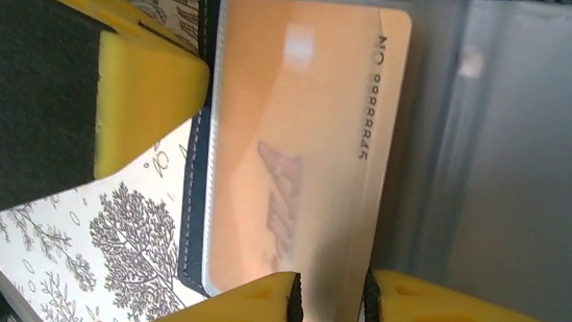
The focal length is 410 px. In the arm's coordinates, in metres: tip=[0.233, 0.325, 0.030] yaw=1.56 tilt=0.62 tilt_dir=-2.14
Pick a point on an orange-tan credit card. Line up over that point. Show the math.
Orange-tan credit card: at (294, 156)
Spot straight below the gripper: (334, 287)
Error right in the image: about -0.012 m
Error up in the image: about 0.029 m
Image right, in the arm's axes = (cos(yaw), sin(yaw)) = (cos(1.56), sin(1.56)) = (0.011, 1.000)
Image up, in the arm's axes = (-sin(yaw), cos(yaw)) = (-1.000, 0.011)
Move = error right * image right + error up * image up = -0.012 * (0.011, 1.000) + 0.029 * (-1.000, 0.011) = (-0.029, -0.012) m
Target = tip + move = (0.233, 0.325) + (-0.029, -0.012) = (0.204, 0.313) m
Distance to move = sqrt((-0.029)^2 + (-0.012)^2) = 0.031 m
Lined up already (within 0.02 m)? 0.031 >= 0.02, so no
